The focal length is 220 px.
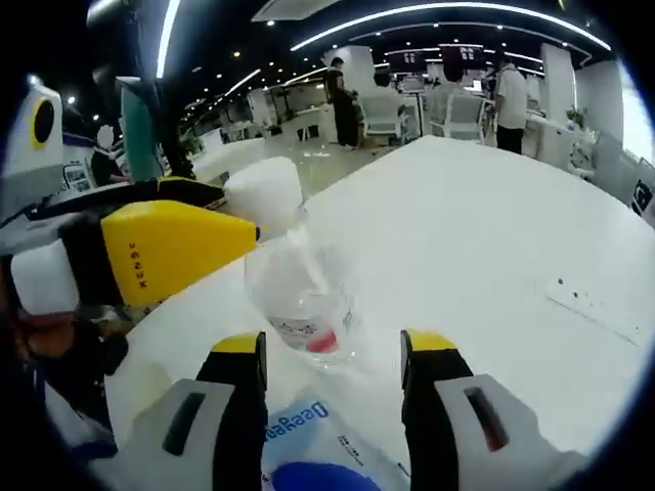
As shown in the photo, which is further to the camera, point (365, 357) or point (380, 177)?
point (380, 177)

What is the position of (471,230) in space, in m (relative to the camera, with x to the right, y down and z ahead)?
(0.204, -0.015, 0.267)

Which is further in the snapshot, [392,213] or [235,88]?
[235,88]

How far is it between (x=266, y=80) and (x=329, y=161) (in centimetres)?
330.0

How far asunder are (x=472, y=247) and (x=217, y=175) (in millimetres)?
1686

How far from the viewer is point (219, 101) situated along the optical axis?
3.872 meters

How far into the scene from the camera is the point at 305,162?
10.317ft

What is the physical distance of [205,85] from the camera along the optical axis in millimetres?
3430

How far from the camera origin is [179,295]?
0.956 feet

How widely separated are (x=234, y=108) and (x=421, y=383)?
5704 millimetres

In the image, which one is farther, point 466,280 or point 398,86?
point 398,86

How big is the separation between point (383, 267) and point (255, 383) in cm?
21.4

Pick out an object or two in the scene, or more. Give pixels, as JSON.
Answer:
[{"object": "blue-printed packet", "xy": [307, 450]}]

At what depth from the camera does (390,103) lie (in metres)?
1.935

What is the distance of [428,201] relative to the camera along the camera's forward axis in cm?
35.0

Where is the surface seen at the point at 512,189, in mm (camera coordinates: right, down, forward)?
(382, -107, 326)

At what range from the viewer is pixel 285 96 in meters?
4.306

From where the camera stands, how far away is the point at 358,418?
0.129 m
